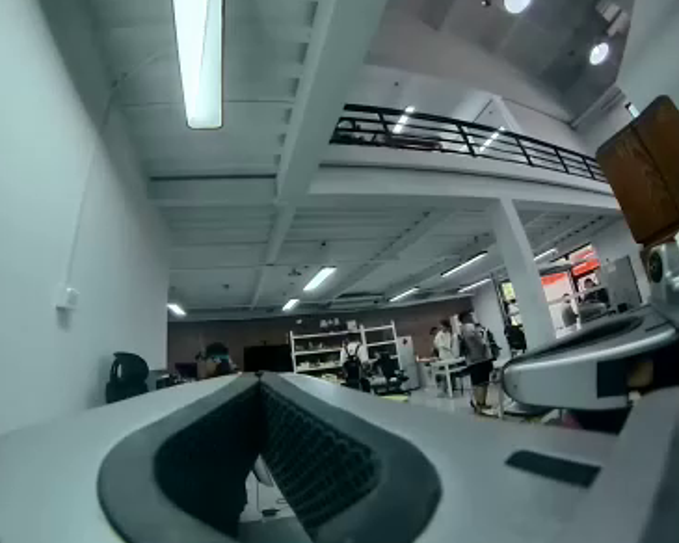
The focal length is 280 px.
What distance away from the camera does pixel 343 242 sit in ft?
12.832

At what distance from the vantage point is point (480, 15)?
131.53 inches

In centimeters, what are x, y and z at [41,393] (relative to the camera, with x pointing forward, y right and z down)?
(55.4, -91.8, 44.7)

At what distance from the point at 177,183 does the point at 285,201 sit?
3.105ft

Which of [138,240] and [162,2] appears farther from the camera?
[138,240]

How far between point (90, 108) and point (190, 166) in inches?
42.51

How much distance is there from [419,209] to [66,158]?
3392mm

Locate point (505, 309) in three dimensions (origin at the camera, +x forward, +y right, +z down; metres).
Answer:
(5.216, 3.104, 0.737)

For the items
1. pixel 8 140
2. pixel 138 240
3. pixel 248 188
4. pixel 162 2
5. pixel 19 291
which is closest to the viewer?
pixel 8 140

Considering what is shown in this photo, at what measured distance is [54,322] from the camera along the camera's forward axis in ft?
2.184

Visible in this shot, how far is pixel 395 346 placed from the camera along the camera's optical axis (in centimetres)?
528.4

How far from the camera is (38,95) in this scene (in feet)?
1.476

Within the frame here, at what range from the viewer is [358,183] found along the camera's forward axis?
243.8 centimetres

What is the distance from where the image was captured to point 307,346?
5.278 metres

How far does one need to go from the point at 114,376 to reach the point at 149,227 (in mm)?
1342

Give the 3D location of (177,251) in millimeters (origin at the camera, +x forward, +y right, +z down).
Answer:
(3253, -2103, -229)

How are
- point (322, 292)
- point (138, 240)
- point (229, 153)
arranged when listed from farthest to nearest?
point (322, 292), point (229, 153), point (138, 240)

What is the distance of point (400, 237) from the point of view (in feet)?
13.330

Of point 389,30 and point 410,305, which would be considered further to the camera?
point 410,305

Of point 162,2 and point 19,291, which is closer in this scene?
point 19,291

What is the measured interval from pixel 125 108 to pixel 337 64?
1.300 m

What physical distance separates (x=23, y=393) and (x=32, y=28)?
1176 mm

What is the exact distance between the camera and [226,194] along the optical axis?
2125 millimetres
